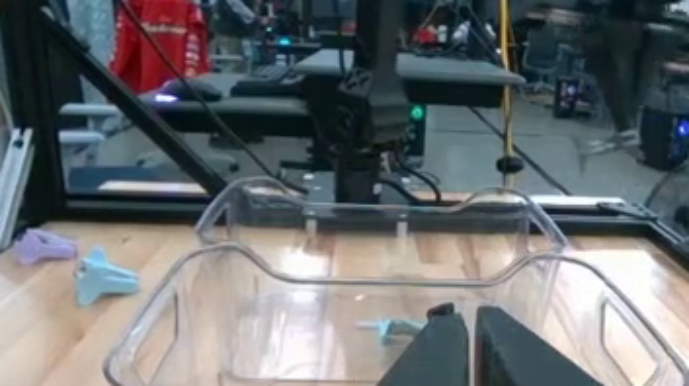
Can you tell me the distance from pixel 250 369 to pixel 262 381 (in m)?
0.020

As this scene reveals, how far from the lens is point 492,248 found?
69.7 centimetres

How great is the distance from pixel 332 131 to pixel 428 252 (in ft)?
0.587

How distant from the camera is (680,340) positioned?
0.504 m

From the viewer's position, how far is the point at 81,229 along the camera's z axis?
2.471ft

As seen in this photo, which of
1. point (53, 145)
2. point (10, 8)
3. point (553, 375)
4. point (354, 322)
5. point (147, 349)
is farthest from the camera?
point (53, 145)

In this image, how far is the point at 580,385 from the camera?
72mm

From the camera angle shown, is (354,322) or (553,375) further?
(354,322)

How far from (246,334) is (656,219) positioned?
0.555 meters

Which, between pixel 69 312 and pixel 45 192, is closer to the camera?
pixel 69 312

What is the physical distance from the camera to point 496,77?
119.7cm

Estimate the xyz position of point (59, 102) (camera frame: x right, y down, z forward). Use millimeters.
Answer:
(-313, -99, 743)

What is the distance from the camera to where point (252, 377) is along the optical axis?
1.489 ft

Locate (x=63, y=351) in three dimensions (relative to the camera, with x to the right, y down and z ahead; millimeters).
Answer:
(-208, 119, 489)

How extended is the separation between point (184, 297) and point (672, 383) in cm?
26.1

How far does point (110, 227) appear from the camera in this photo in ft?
2.499

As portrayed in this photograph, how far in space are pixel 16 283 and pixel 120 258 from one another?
0.094 m

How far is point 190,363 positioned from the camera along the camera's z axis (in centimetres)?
37.7

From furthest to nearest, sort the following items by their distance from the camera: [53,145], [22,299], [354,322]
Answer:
[53,145]
[22,299]
[354,322]

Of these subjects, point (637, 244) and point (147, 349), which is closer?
point (147, 349)

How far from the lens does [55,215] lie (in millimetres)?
777

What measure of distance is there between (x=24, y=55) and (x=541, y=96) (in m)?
4.849

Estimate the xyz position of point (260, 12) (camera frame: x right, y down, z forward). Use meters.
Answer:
(-0.444, -0.980, 3.567)
